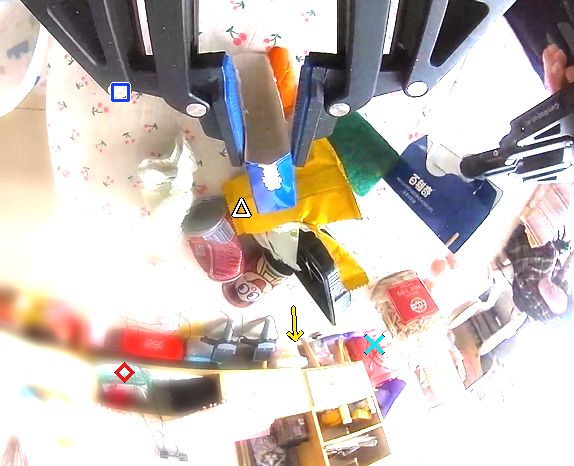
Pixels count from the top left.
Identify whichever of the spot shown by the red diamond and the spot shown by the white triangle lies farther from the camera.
the spot shown by the red diamond
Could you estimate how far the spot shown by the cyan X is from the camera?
1392 millimeters
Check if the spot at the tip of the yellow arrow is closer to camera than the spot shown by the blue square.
no
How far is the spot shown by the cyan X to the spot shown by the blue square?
1617 millimeters
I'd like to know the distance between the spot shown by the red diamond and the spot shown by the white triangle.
938 millimeters
